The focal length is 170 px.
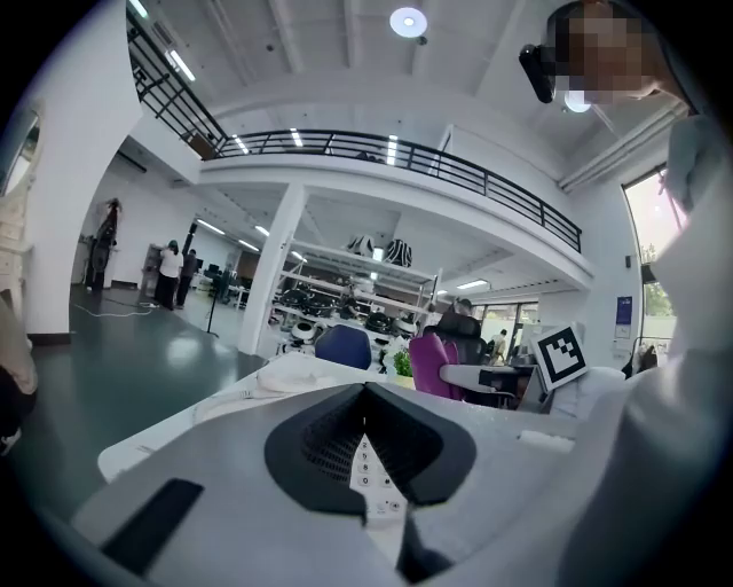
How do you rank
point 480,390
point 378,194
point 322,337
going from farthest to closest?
point 378,194, point 322,337, point 480,390

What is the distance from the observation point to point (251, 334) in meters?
1.95

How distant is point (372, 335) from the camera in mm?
2032

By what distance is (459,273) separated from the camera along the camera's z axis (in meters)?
4.02

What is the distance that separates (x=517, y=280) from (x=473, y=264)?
4.099ft

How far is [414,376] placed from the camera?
260mm

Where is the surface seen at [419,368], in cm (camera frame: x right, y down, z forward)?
(8.7, 11.6, 25.2)

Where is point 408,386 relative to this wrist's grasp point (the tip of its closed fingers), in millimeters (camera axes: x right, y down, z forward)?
(128, 231, 378)

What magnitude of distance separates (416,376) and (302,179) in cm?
265.8

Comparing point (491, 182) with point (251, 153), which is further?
point (251, 153)

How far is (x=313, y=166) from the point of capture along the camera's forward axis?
2.00 m

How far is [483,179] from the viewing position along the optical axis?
2.17 metres

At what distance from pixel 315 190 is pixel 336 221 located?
1.52m

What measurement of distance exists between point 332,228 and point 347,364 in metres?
3.59

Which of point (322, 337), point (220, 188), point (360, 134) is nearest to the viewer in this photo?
point (322, 337)

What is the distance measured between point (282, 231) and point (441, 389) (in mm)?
2321

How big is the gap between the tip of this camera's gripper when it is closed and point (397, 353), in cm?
43.5

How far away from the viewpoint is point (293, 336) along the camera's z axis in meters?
2.06

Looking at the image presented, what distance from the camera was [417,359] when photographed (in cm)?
25.7

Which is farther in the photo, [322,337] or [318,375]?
[322,337]

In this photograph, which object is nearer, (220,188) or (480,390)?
(480,390)

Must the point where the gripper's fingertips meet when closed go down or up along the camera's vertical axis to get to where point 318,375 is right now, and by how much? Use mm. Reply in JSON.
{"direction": "down", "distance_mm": 171}

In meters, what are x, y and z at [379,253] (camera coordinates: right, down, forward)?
(0.326, -0.866, 3.588)

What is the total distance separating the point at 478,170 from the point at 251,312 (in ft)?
13.14

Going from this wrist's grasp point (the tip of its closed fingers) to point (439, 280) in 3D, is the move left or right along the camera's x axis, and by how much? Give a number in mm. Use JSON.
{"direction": "right", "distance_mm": 906}

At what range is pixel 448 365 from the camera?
220mm

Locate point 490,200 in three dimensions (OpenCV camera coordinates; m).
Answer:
(1.693, -1.270, 1.839)
